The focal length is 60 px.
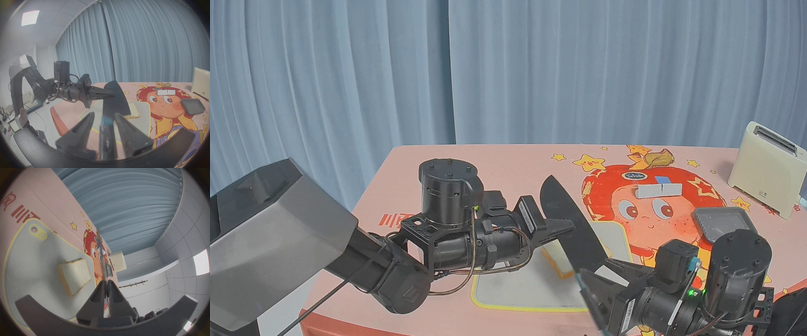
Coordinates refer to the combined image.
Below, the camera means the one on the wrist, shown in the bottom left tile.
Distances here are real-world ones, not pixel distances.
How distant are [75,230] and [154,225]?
6.339 ft

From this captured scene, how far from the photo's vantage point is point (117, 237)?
58.55 inches

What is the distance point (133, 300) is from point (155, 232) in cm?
312.0

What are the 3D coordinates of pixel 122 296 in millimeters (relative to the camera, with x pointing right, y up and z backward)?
(19, -48, -50)

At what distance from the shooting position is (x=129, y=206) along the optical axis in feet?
2.489

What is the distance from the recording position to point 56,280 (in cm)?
8.2

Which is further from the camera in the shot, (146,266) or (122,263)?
(146,266)

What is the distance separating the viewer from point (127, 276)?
2493 mm

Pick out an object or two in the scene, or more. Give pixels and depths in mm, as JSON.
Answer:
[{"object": "bread", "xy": [75, 276], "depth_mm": 123}]

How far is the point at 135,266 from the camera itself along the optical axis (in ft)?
8.278

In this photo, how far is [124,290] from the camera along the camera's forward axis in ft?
7.604

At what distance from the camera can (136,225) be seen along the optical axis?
1.192 meters

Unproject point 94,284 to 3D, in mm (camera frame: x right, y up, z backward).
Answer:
(-41, -130, -202)

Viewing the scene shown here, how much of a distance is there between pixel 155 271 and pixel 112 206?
1.971 m

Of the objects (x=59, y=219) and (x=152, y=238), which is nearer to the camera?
(x=59, y=219)

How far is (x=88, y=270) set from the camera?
18.3cm

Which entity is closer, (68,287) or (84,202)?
(68,287)

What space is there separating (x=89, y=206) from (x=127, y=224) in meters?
0.875
